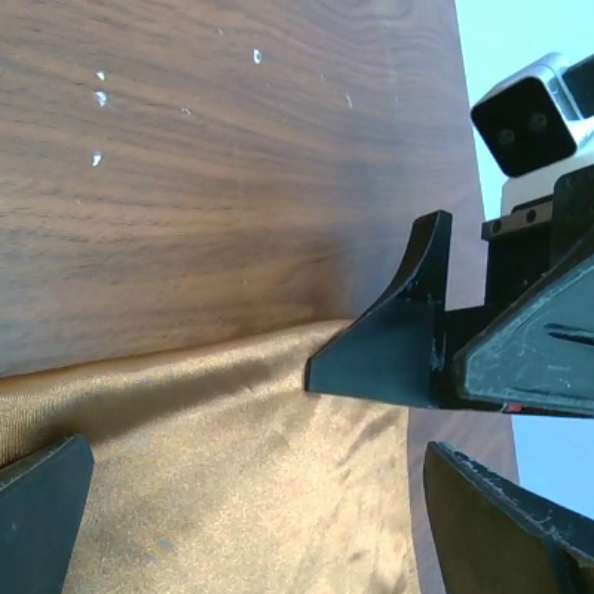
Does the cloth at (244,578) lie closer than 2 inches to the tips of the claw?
no

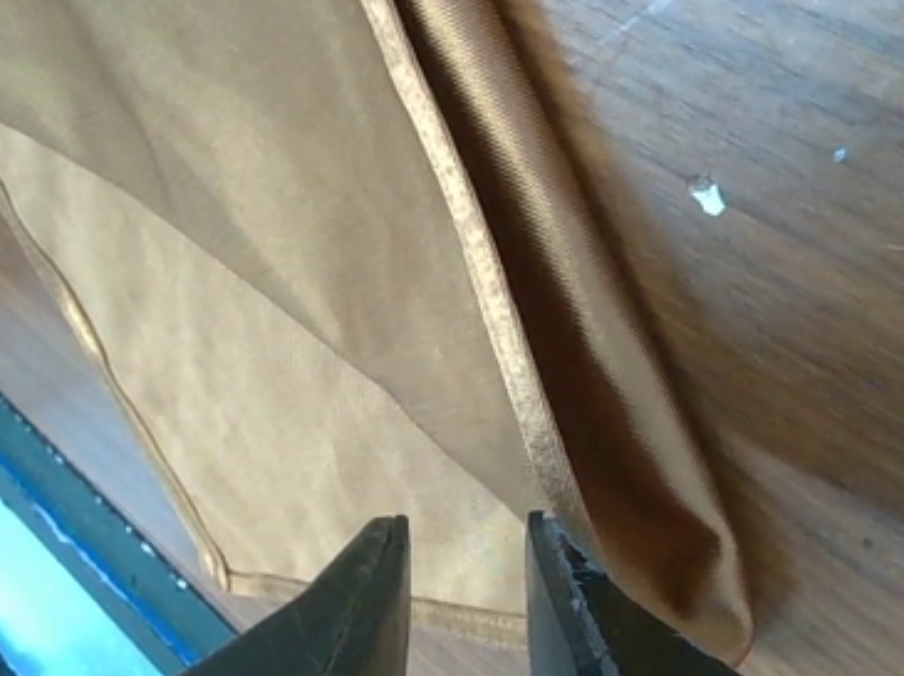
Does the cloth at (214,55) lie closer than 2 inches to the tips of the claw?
no

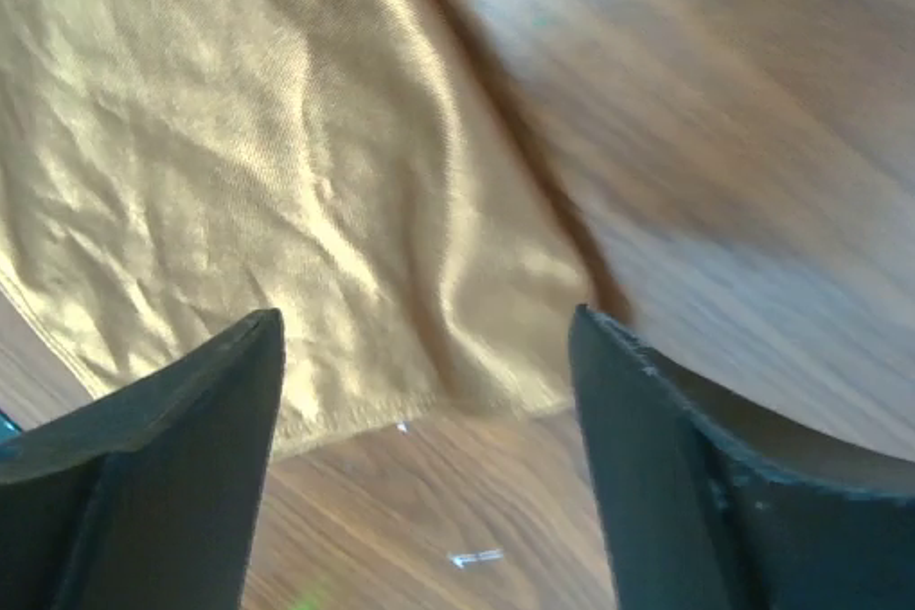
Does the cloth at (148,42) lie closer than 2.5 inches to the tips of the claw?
no

